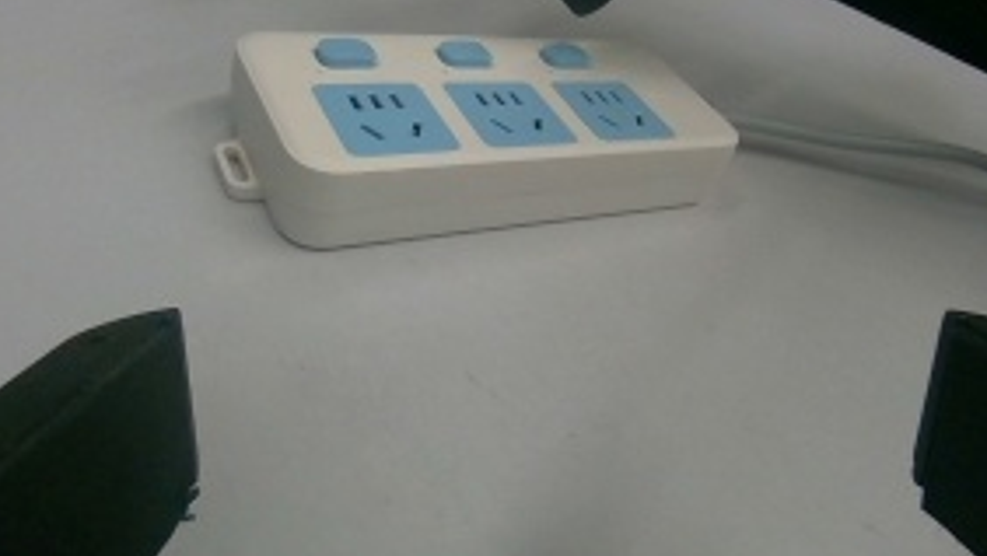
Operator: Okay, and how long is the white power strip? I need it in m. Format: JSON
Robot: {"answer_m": 0.165}
